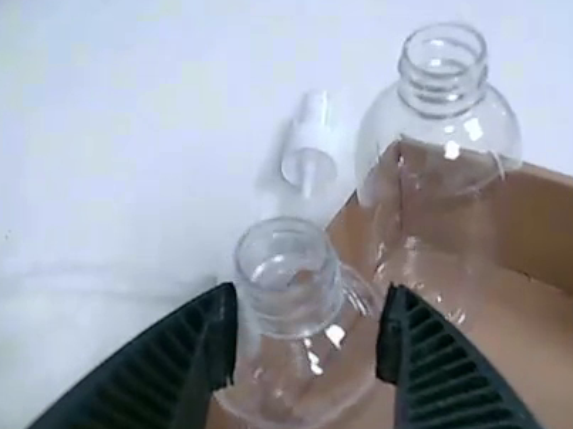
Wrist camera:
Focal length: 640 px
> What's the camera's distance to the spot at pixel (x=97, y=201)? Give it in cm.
31.8 cm
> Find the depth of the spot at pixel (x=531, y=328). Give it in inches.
9.1 in
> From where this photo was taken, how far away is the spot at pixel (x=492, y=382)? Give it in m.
0.107 m
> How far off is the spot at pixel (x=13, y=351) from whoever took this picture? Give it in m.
0.266 m
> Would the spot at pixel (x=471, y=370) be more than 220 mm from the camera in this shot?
No
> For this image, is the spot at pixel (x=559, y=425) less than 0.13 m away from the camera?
No
